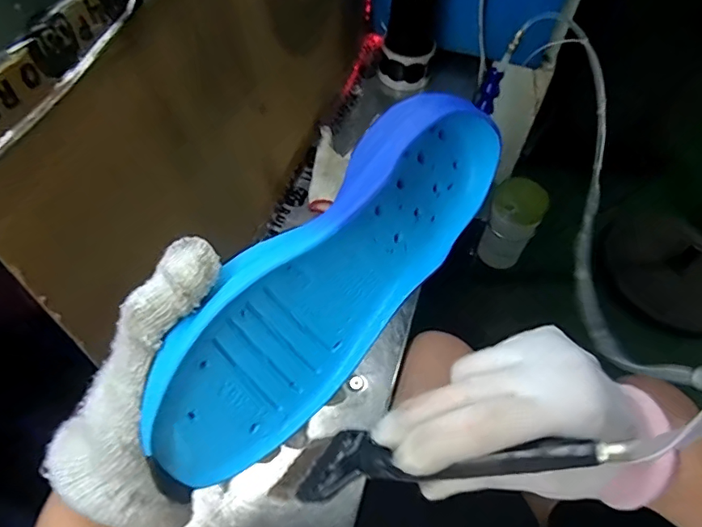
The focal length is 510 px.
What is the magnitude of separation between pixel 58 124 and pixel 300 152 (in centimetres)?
40.9

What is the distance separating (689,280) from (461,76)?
3.492ft

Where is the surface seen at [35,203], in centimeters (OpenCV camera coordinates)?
(-18.0, -3.4, 29.4)

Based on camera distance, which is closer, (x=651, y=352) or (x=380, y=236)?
(x=380, y=236)

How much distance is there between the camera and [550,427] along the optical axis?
209 mm

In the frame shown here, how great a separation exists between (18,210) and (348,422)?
34.0cm

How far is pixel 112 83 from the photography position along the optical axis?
0.32m

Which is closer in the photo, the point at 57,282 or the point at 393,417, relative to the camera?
the point at 393,417

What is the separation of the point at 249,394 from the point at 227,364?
22mm

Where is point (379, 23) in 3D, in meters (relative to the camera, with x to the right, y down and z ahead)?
(0.046, -0.385, 0.822)

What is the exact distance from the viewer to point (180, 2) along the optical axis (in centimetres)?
36.9

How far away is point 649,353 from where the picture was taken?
1402mm

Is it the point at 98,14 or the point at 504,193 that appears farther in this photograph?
the point at 504,193

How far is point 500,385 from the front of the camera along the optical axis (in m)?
0.23

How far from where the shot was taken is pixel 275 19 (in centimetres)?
53.7

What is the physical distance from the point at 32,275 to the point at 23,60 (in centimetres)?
12.1

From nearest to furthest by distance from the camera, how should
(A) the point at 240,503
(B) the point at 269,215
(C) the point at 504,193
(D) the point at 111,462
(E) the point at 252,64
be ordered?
1. (D) the point at 111,462
2. (A) the point at 240,503
3. (E) the point at 252,64
4. (B) the point at 269,215
5. (C) the point at 504,193

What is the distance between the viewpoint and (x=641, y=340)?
4.633 feet

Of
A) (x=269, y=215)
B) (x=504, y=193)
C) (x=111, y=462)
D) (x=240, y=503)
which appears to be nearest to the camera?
(x=111, y=462)

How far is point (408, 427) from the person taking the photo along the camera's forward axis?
229 mm

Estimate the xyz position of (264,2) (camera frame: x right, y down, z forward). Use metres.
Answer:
(-0.085, -0.258, 0.507)

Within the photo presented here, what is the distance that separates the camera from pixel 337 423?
0.50 m

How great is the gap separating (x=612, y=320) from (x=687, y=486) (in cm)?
130.5
